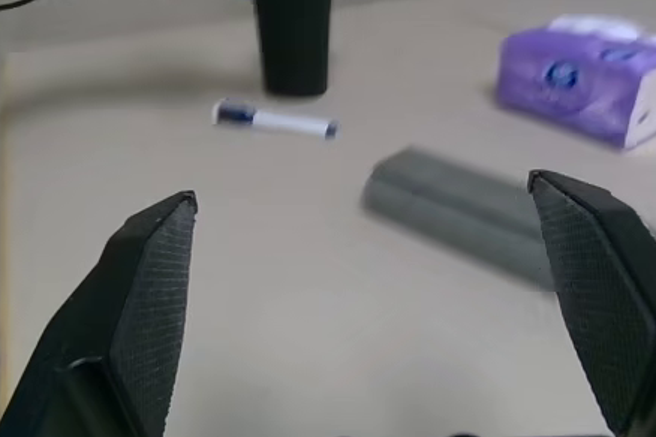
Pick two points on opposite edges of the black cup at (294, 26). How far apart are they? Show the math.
Real size ≈ 6.2 cm
Endpoints: (258, 24), (328, 29)
Size in the image = √((328 - 258)² + (29 - 24)²) = 70 px
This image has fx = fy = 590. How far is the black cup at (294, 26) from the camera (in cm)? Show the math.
Depth = focal length × real size / size in the image = 590 × 6.2 / 70 = 52.3 cm
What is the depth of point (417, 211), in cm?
33.7
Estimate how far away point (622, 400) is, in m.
0.09
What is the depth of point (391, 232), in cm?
35.2
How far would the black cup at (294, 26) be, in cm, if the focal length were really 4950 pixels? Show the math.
Depth = focal length × real size / size in the image = 4950 × 6.2 / 70 = 438.4 cm
